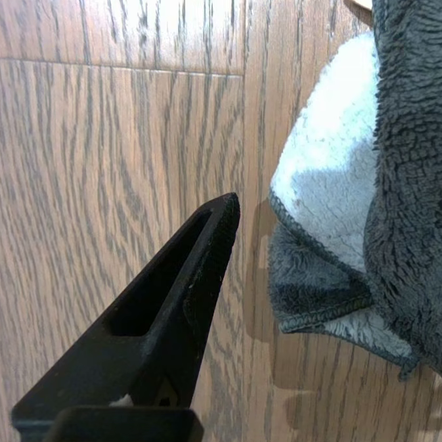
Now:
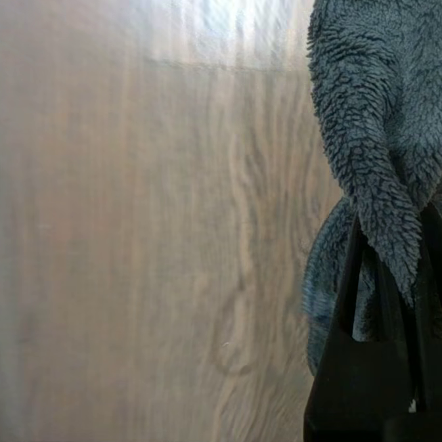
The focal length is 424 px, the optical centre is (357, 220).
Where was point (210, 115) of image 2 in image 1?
[52, 139]
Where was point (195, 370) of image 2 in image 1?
out of view
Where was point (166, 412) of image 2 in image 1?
out of view
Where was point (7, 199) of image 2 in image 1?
out of view
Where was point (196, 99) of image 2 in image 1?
[26, 114]
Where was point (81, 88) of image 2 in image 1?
out of view
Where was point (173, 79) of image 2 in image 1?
out of view
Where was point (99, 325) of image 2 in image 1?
out of view
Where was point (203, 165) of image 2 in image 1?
[52, 221]
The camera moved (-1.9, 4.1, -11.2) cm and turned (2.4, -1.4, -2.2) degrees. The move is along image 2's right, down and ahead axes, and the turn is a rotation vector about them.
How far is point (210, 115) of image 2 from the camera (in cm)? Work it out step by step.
Same point in image 1: (52, 139)
Lens distortion: small
With the camera's turn undone = (52, 139) rotated by (-2.4, 1.4, 2.2) degrees = (73, 147)
Shift in x = 73 − 210 = -137 px
Pixels from centre = 73 − 357 = -284 px
Depth = (focal length × move right − pixels from centre × move ahead) ÷ shift = (424 × (-1.9) − (-284) × (-11.2)) ÷ (-137) = (-805.6 − 3180.8) ÷ (-137) = -3986.4 ÷ (-137) = 29.1 cm
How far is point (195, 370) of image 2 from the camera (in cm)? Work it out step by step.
Same point in image 1: out of view, so can't triangulate
Depth by eye ≈ 33.2 cm
